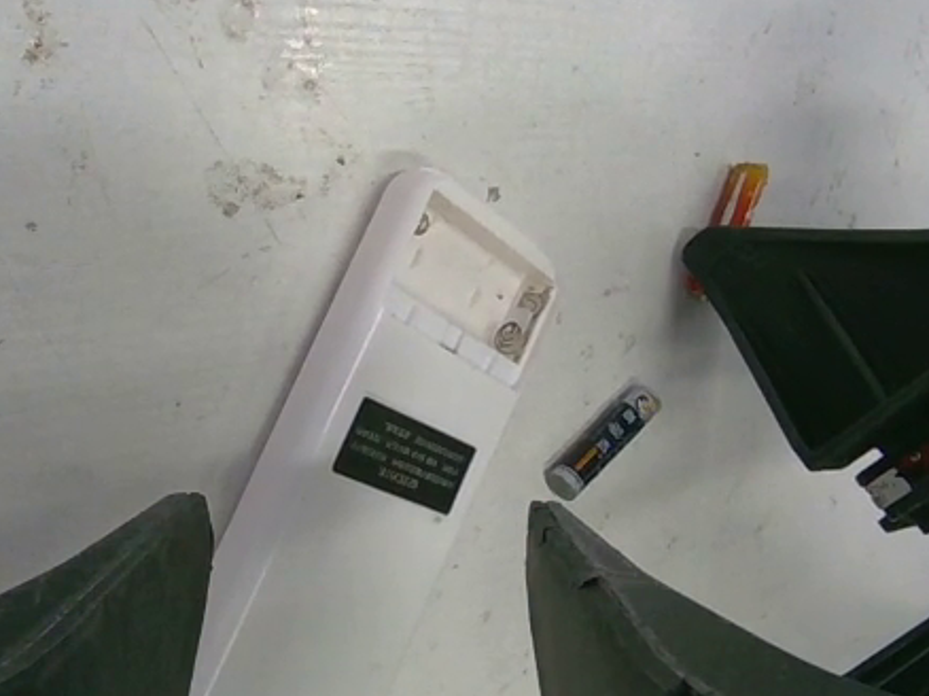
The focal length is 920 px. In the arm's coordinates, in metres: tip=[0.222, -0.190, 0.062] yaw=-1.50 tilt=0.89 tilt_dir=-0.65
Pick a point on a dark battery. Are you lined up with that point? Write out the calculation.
Dark battery: at (630, 410)
Where the gripper would land if lowered straight down: (209, 438)
Error right in the picture ≈ 0.128 m
Error up in the picture ≈ -0.013 m (measured in the arm's xy plane; from this camera angle, the point appears above the landing spot)
Picture right, in the arm's axes = (cos(yaw), sin(yaw)) = (cos(-1.50), sin(-1.50)) = (0.071, -0.997)
Picture up, in the arm's axes = (-sin(yaw), cos(yaw)) = (0.997, 0.071)
Move = error right × picture right + error up × picture up = 0.128 × (0.071, -0.997) + (-0.013) × (0.997, 0.071) = (-0.004, -0.129) m
Goal = tip + move = (0.222, -0.190) + (-0.004, -0.129) = (0.218, -0.319) m
Distance to move = √((-0.004)² + (-0.129)²) = 0.129 m
Lined up (within 0.02 m)? 0.129 ≥ 0.02, so no
